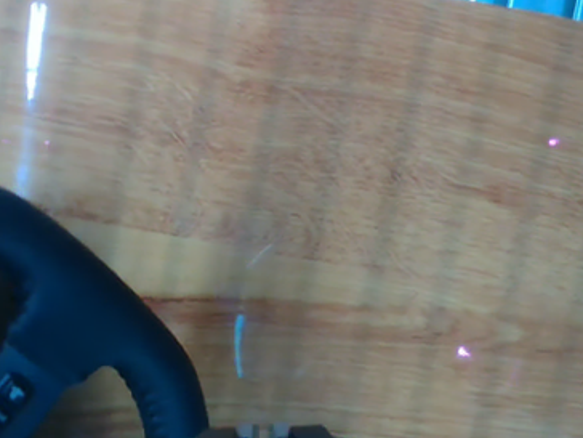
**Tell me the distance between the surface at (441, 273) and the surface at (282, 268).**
Roughly 9.4 centimetres.

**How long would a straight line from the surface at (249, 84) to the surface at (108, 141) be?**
Roughly 9.0 centimetres.

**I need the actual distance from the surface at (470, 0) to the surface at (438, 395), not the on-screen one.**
Roughly 23.2 centimetres.

